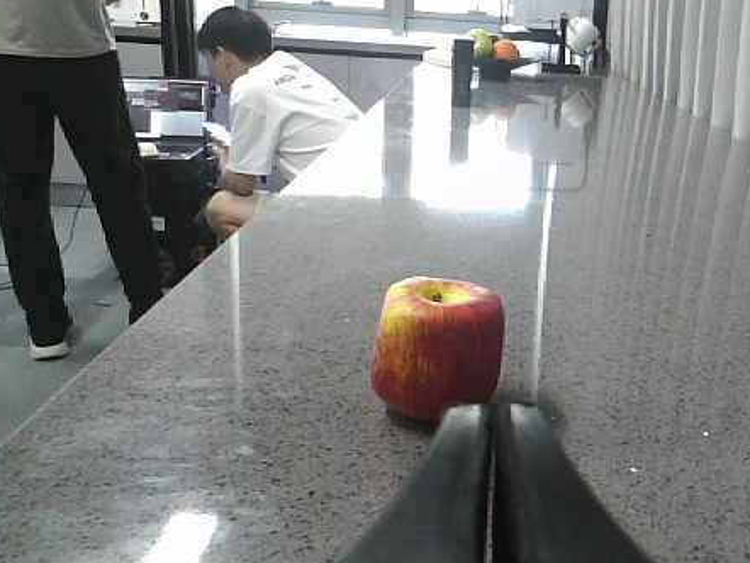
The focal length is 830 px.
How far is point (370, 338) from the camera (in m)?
0.531
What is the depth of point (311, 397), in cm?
44.7
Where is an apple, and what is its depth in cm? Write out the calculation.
Pixel: (438, 348)
Opposite edges: (428, 419), (448, 279)
Span in the image = √((448 - 428)² + (419 - 279)²) = 141 px
Actual span ≈ 7.3 cm
Distance = focal length × actual span / span in the image = 830 × 7.3 / 141 = 43.0 cm
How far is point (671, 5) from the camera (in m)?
2.028
